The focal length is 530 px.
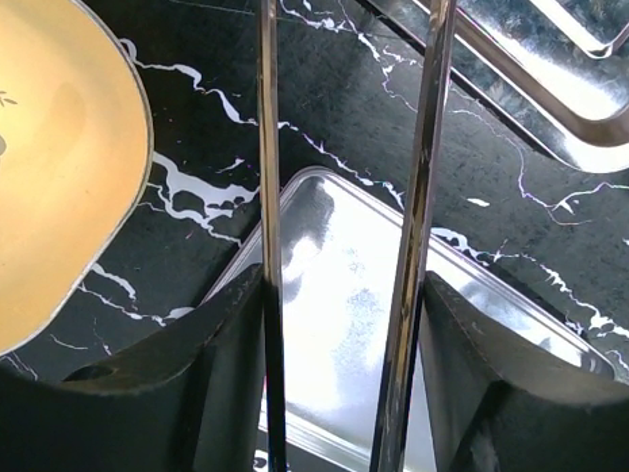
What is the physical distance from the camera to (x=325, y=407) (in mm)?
260

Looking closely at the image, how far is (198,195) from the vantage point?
21.6 cm

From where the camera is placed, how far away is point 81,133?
19.8cm

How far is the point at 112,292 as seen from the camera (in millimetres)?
230

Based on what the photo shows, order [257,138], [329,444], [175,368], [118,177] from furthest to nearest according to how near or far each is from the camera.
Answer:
1. [329,444]
2. [257,138]
3. [118,177]
4. [175,368]

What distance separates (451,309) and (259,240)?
12.4 centimetres

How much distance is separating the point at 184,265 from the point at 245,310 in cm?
12.2

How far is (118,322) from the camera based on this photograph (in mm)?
236

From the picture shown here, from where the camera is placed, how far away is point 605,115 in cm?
21.3

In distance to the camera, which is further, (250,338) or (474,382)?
(250,338)

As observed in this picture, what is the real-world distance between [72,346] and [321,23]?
6.80 inches

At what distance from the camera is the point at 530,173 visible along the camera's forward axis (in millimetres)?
221

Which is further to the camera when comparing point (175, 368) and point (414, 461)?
point (414, 461)

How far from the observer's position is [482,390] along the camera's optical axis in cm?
8.0

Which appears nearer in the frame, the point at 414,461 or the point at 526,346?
the point at 526,346

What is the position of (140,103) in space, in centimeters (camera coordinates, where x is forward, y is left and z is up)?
(16.4, 5.3, 4.1)

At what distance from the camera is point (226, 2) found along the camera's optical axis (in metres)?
0.189

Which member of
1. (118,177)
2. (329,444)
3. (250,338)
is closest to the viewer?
(250,338)

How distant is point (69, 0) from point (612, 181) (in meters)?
0.220

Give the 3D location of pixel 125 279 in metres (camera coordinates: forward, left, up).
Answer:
(0.228, 0.079, -0.018)

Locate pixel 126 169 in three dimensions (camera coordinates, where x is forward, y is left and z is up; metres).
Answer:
(0.180, 0.063, 0.022)

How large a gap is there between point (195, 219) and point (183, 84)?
0.178ft

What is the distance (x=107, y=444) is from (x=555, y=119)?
7.92 inches
